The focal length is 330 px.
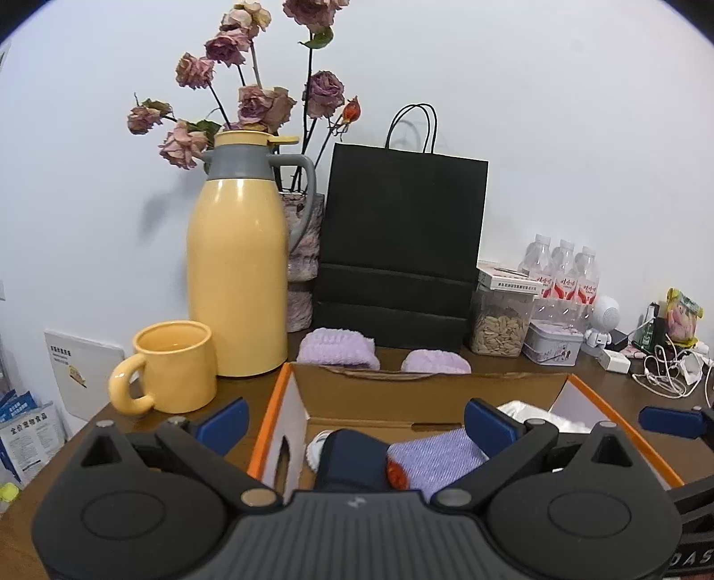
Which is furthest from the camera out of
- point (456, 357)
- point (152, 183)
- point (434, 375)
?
point (152, 183)

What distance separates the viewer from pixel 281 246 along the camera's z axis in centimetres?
40.5

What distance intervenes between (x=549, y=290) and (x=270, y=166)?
1.789ft

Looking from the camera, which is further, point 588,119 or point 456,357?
point 588,119

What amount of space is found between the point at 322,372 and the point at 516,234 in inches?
19.79

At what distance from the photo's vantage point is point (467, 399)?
1.107ft

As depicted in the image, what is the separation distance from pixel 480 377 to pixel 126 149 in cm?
87.0

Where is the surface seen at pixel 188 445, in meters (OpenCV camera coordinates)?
(-0.046, 0.034, 0.078)

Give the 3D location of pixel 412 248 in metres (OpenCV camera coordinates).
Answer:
(0.086, -0.117, 0.514)

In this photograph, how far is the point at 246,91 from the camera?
35.9 cm

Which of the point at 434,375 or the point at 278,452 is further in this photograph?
the point at 434,375

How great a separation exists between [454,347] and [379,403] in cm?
26.0

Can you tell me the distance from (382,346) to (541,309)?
1.091 ft

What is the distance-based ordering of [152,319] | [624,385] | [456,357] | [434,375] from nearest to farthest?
[434,375] → [456,357] → [624,385] → [152,319]

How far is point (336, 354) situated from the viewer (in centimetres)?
41.1

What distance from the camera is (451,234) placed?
0.498 metres

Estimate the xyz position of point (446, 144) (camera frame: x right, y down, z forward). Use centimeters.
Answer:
(16.9, -33.8, 55.1)

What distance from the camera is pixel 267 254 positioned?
15.33 inches

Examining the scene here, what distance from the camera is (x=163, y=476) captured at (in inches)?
2.37

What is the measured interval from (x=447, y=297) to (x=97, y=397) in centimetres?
105.0

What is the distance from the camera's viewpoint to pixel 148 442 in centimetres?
8.1

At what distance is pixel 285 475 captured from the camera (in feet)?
0.739
